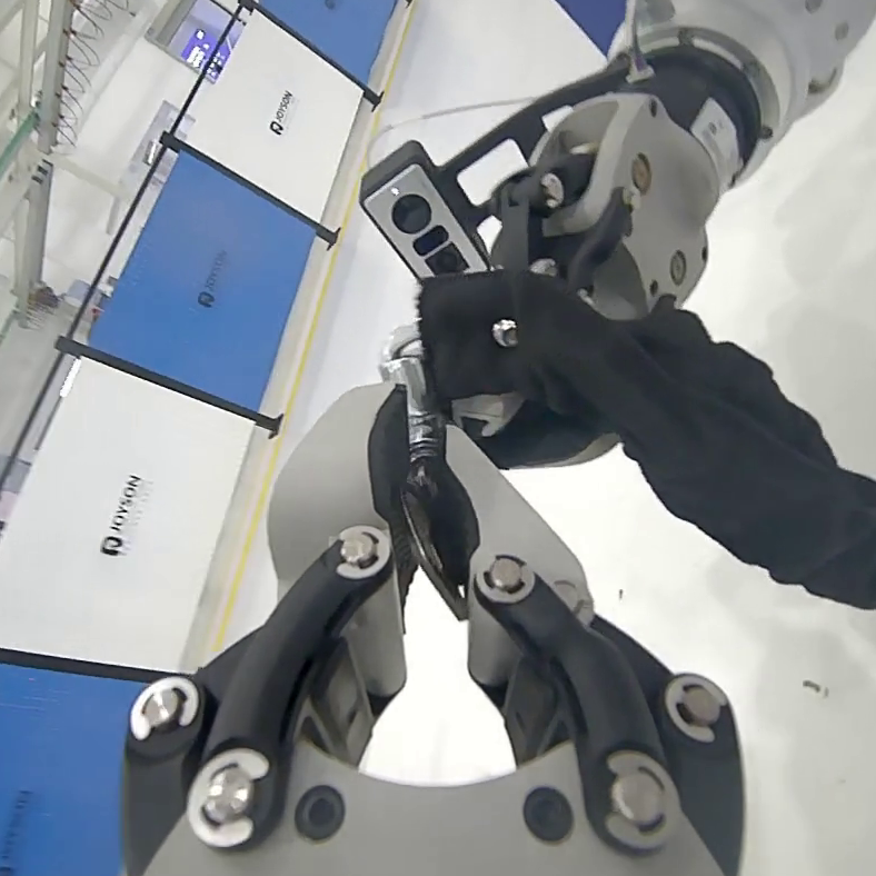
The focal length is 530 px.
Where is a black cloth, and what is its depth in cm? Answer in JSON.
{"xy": [717, 464], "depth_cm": 12.6}
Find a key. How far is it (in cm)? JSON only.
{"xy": [420, 509], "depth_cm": 11.6}
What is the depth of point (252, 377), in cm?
317.6
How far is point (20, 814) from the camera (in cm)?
204.4
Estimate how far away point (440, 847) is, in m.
0.055
